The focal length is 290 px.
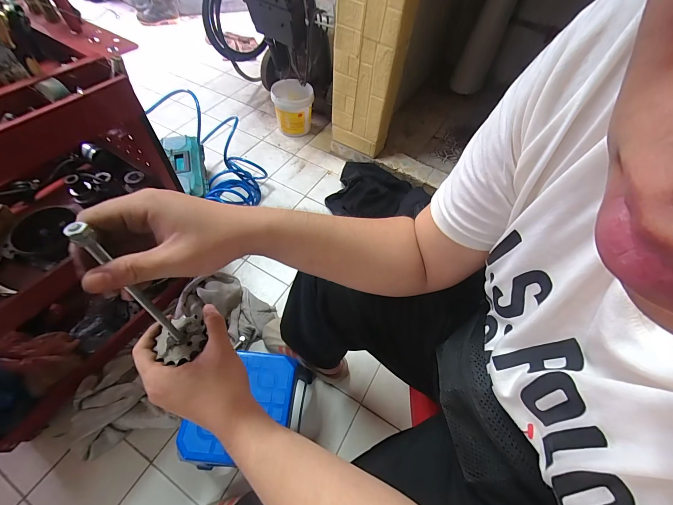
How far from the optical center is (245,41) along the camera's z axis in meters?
2.24

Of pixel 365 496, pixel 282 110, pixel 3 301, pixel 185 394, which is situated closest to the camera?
pixel 365 496

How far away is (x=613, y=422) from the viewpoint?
0.17 m

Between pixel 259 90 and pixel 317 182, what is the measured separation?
37.59 inches

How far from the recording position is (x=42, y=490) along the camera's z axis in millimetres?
746

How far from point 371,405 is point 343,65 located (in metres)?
1.24

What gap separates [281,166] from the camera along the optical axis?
1.45 m

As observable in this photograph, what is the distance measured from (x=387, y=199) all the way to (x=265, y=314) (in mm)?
678

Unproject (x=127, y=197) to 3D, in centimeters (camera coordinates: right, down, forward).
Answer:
(-16.4, -4.3, 23.0)

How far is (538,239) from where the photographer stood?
0.23 meters

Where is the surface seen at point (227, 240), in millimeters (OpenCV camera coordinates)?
(-94, -11, 252)

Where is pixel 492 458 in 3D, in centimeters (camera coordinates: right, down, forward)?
(15.6, 20.6, 29.2)

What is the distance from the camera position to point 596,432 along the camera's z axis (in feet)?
0.60

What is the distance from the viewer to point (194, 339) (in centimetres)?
31.6

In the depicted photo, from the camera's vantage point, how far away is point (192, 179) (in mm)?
1104

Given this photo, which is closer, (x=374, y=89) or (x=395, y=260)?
(x=395, y=260)

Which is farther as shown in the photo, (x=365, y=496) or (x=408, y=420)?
(x=408, y=420)

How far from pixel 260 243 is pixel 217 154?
140.3 centimetres

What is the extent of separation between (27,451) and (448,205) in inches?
47.46

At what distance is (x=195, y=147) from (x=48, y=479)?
1.14 m

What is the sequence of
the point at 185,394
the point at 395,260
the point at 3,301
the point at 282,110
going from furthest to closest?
1. the point at 282,110
2. the point at 3,301
3. the point at 395,260
4. the point at 185,394

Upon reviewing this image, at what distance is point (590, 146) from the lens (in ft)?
0.61

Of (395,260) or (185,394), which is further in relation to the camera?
(395,260)
